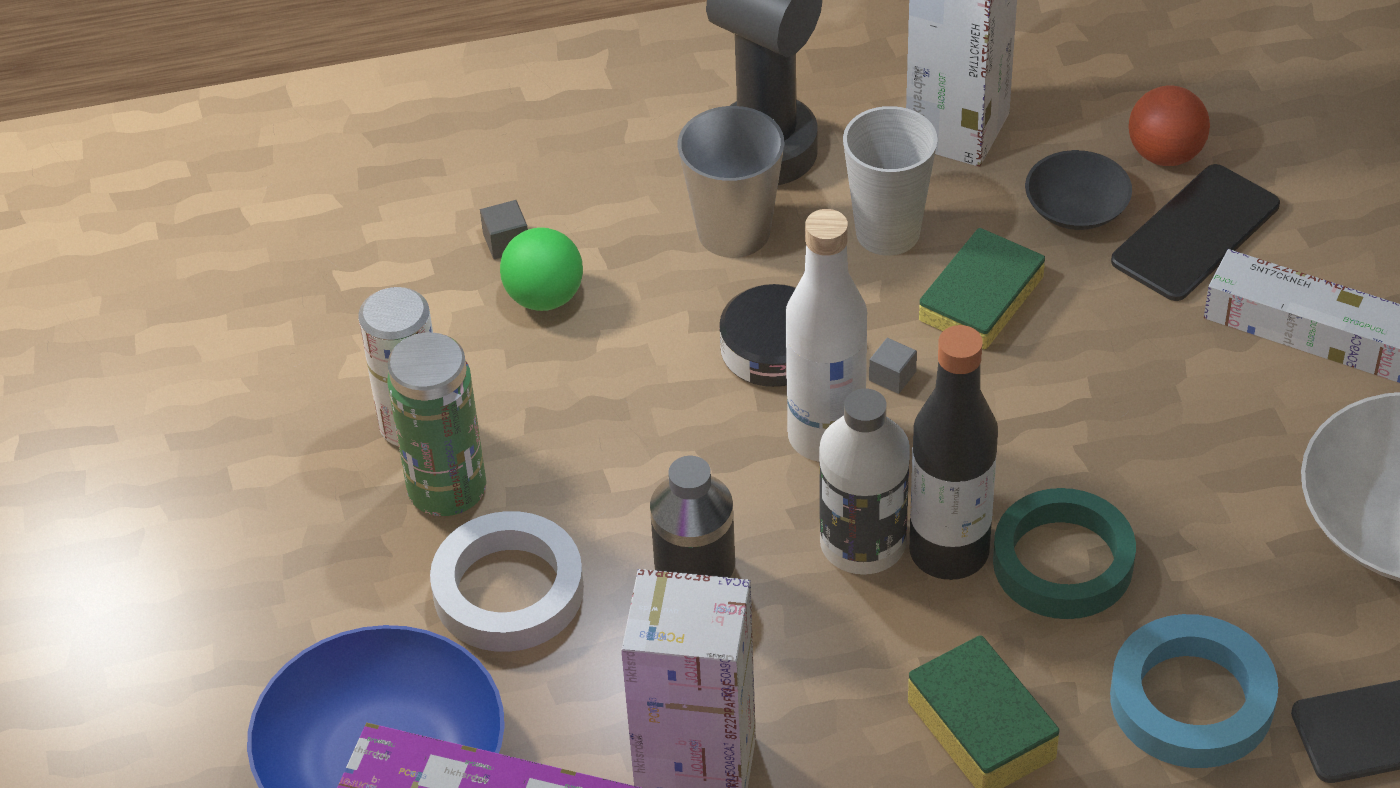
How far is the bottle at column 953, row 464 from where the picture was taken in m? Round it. 2.0 m
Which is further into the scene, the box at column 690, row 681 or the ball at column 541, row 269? The ball
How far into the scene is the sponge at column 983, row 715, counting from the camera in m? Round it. 2.0 m
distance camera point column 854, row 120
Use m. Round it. 2.2 m
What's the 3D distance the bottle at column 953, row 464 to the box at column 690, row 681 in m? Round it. 0.3 m
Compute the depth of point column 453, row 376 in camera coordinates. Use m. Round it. 2.0 m
